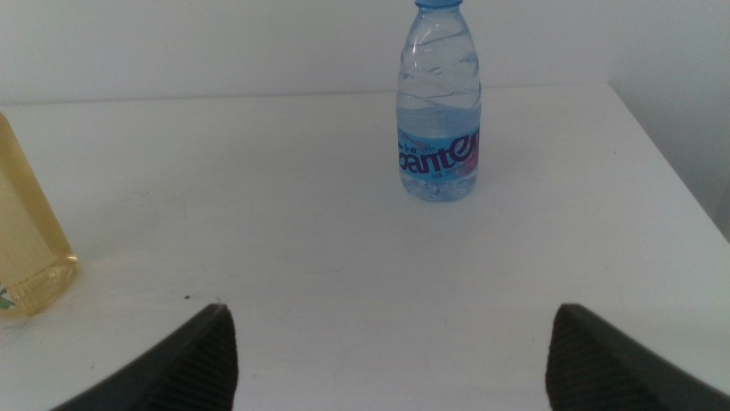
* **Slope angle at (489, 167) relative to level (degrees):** 0°
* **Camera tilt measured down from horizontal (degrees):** 35°
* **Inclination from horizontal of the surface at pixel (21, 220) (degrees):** 88°
